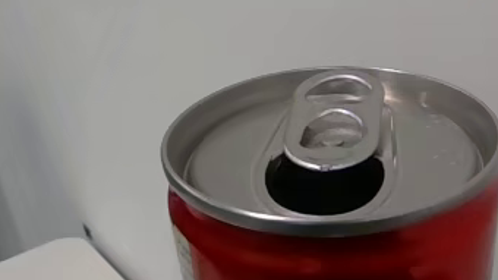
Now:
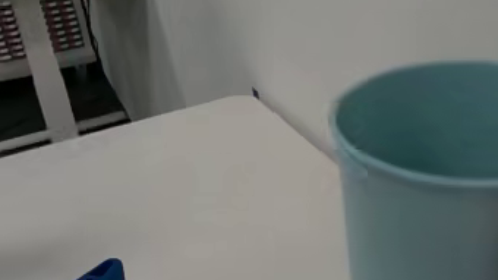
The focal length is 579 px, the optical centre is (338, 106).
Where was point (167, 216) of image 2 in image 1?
out of view
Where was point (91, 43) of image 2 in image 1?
out of view
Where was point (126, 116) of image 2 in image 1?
out of view
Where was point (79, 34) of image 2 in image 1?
out of view
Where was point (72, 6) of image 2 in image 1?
out of view
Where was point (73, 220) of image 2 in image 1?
out of view
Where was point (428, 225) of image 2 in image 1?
out of view
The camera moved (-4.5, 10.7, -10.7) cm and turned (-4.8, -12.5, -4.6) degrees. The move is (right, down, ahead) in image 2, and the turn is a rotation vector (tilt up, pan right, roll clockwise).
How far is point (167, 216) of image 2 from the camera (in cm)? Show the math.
Match in image 1: out of view, so can't triangulate
Estimated depth ≈ 64.4 cm
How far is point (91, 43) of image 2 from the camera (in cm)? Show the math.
Match in image 1: out of view, so can't triangulate
Estimated depth ≈ 300.1 cm
